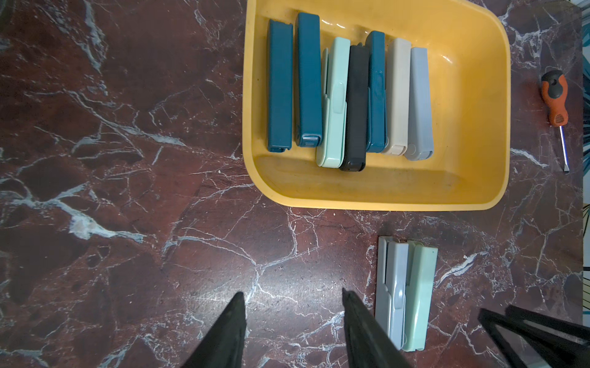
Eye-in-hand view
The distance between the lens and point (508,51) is 28.2 cm.
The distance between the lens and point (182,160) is 23.3 cm.
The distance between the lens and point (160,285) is 22.5 cm.
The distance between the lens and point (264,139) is 25.3 cm.
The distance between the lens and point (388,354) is 6.0 cm.
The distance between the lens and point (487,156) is 29.9 cm.
